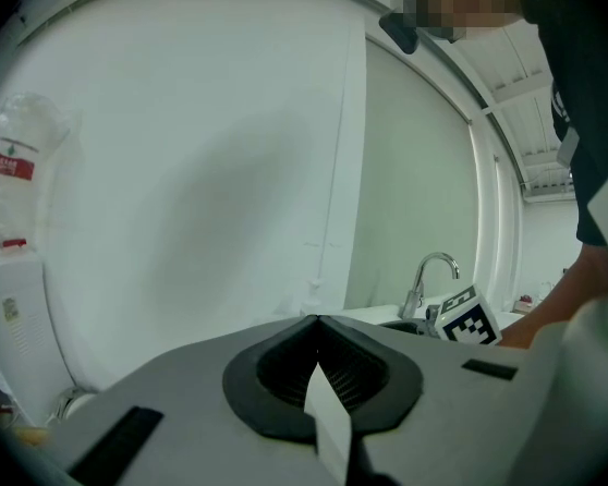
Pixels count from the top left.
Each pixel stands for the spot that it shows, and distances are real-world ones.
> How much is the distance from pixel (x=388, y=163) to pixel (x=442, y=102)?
47.7 inches
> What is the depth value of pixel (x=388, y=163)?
26.5 inches
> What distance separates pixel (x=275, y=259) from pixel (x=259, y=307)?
5.1 inches
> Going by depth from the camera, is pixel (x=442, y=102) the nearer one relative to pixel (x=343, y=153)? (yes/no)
no
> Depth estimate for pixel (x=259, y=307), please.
15.9 inches
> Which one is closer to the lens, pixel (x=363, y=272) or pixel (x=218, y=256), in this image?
pixel (x=218, y=256)
